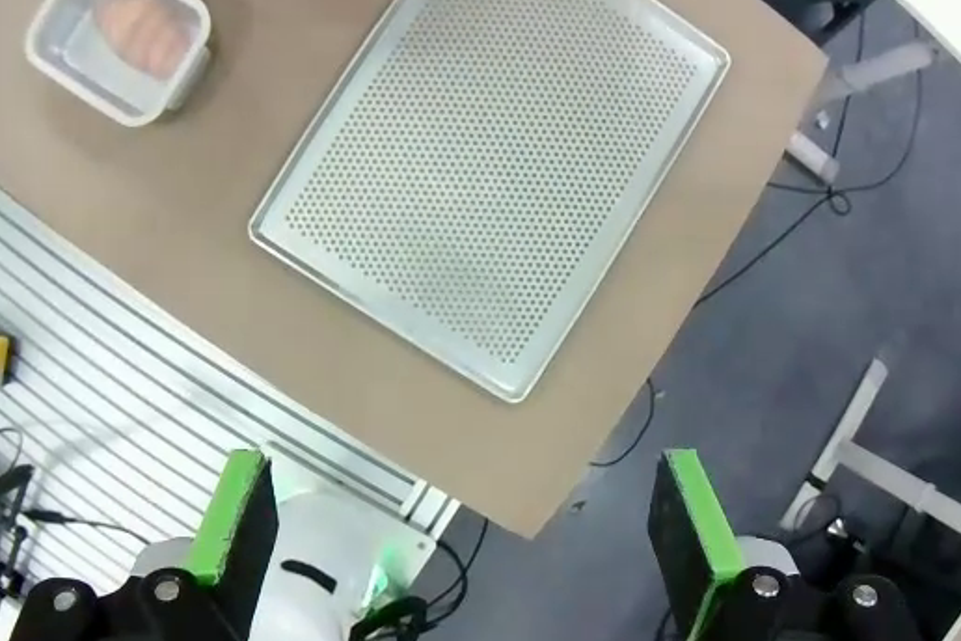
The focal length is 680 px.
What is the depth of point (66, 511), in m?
0.77
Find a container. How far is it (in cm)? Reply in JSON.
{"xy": [67, 45], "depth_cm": 59.6}
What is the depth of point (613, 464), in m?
1.58
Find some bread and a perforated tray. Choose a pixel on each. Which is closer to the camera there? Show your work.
Bread: pixel (136, 23), depth ≈ 56.1 cm
Perforated tray: pixel (464, 189), depth ≈ 62.4 cm
Compare the depths: 56.1 < 62.4
Answer: bread
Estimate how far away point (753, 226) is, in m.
1.53
